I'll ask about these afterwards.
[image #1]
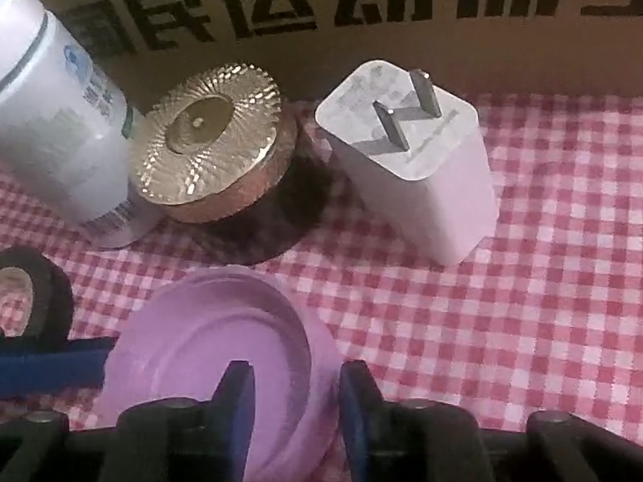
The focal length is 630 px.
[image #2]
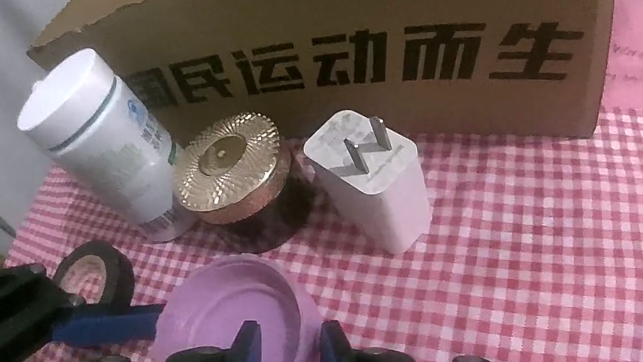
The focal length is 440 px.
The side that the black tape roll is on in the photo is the left.
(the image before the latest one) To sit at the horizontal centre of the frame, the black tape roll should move right.
